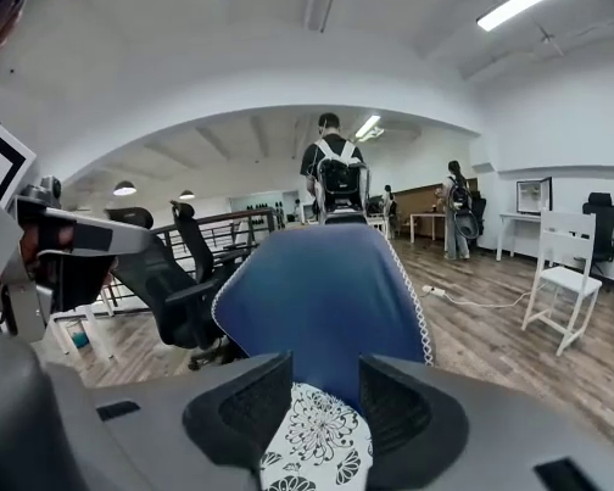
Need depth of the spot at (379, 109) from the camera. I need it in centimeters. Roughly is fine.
182 centimeters
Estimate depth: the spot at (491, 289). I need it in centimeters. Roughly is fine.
124 centimeters
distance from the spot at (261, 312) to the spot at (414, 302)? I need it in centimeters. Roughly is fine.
29 centimeters
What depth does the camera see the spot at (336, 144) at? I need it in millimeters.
1202 millimeters
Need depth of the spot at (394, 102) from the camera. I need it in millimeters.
1811 millimeters
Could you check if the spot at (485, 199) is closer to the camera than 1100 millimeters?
nope
